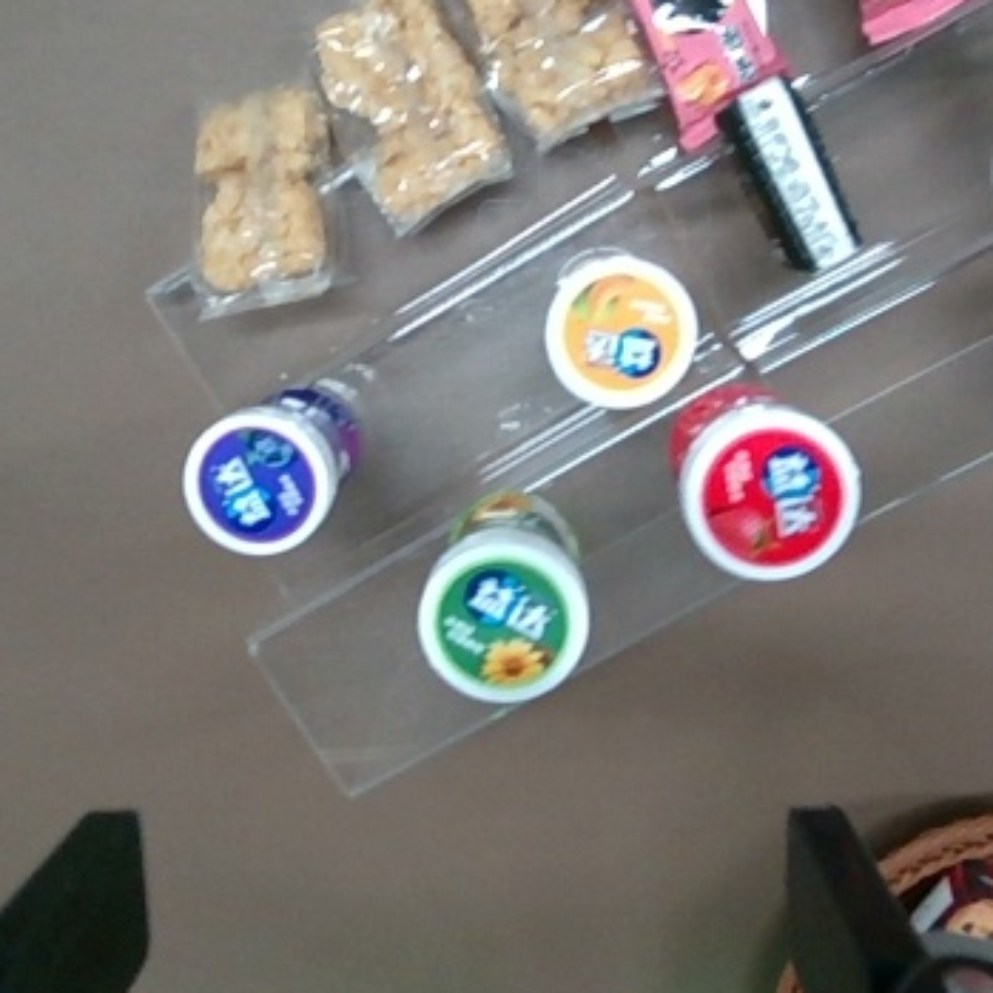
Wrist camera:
The arm must reach the red-lidded bottle near (769,490), starting from the small cylindrical green gum bottle near (507,610); which direction across the image is that, right or left?
right
Going sideways from the right border of the picture to the red-lidded bottle near (769,490), would the path cross the small cylindrical green gum bottle near (507,610)'s horizontal position?
no
